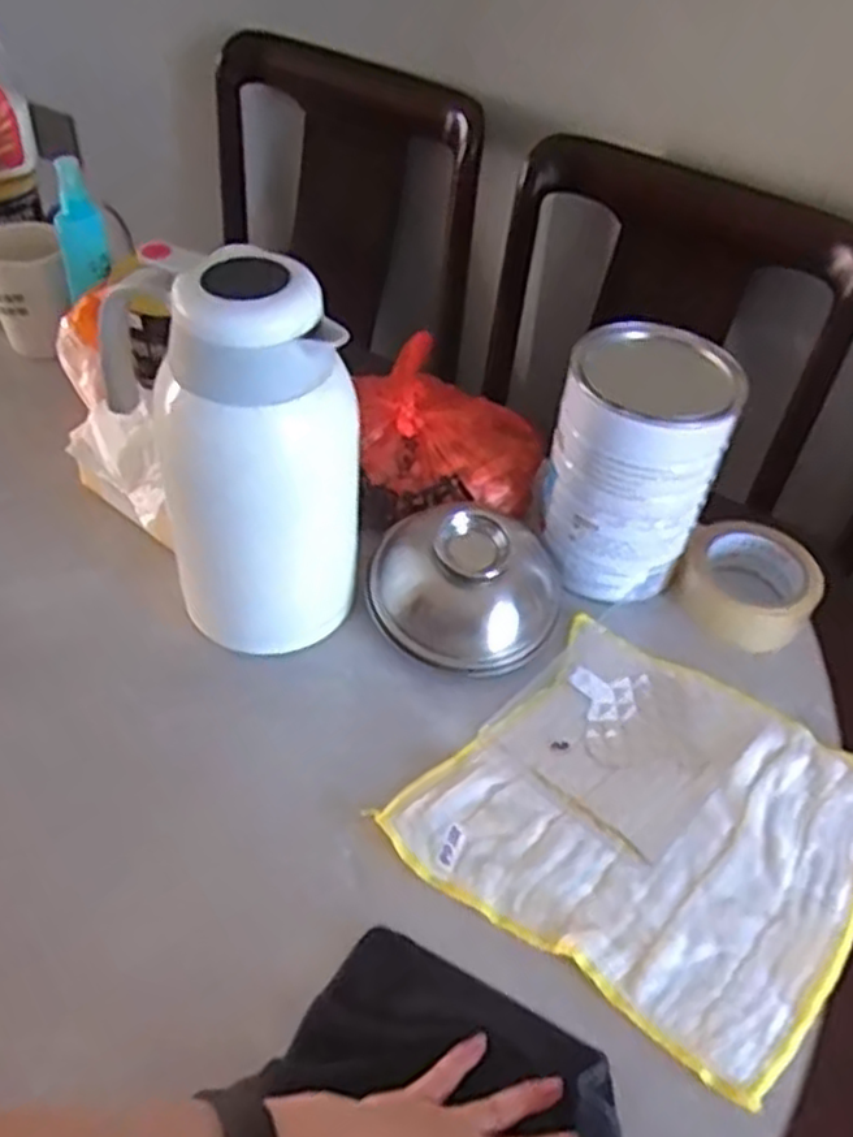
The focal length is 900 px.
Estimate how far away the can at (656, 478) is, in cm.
71.4
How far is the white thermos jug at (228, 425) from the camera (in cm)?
63.1
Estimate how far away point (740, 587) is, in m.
0.721
